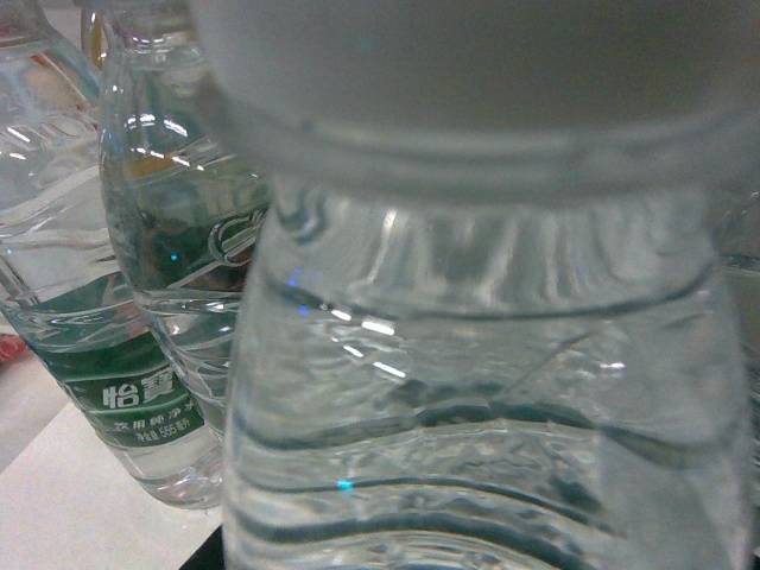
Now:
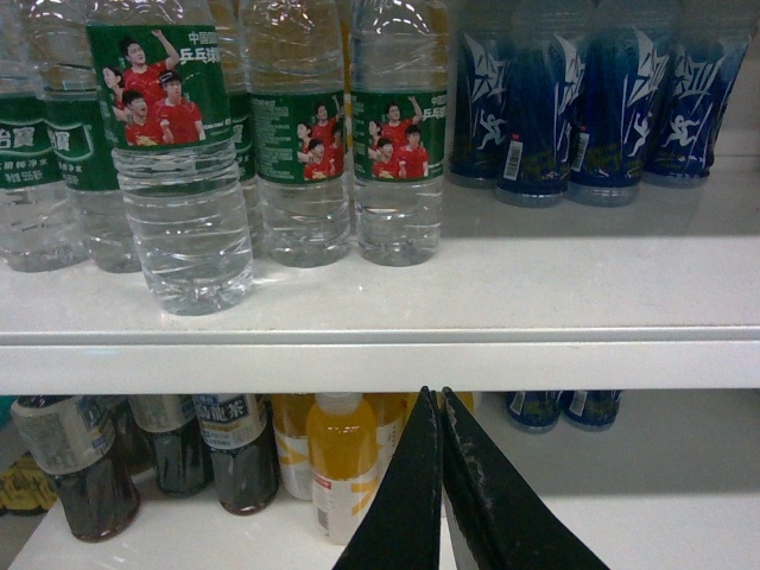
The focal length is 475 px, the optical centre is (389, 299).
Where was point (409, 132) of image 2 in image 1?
out of view
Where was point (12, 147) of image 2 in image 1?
[141, 403]
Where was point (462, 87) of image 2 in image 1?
out of view
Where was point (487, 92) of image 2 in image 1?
out of view
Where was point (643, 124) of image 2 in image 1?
out of view
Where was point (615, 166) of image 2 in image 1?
out of view
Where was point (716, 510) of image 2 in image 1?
out of view
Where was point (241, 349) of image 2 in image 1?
out of view
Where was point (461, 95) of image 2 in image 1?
out of view
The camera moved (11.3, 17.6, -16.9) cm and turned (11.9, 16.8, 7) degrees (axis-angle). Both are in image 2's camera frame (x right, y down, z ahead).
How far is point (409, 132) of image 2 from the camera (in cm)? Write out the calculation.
Same point in image 1: out of view, so can't triangulate
Estimated depth ≈ 29.0 cm
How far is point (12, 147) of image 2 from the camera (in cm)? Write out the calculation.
Same point in image 1: (141, 403)
Lens distortion: small
Corrected for the turn = (141, 403) rotated by (-11.9, -16.8, -7) degrees = (-84, 607)
Shift in y = 607 - 147 = 460 px
Pixels from centre = 607 - 299 = 308 px
Depth = (focal length · move down - pixels from centre · move ahead) / shift = (475 · 17.6 - 308 · (-16.9)) / 460 = (8360 - (-5205.2)) / 460 = 13565.2 / 460 = 29.5 cm
